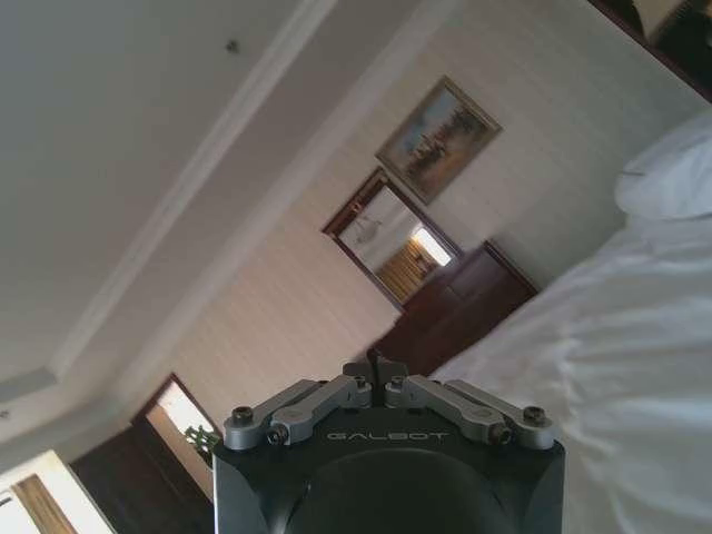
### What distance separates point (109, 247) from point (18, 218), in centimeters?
Around 74.9 cm.

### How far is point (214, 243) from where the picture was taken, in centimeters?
Around 383.7 cm.

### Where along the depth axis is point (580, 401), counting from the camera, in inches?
Around 23.3 in.

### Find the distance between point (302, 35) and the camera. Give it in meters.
Around 2.643 m.

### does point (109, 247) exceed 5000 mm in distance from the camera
No.

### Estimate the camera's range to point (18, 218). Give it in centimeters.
Around 225.9 cm.

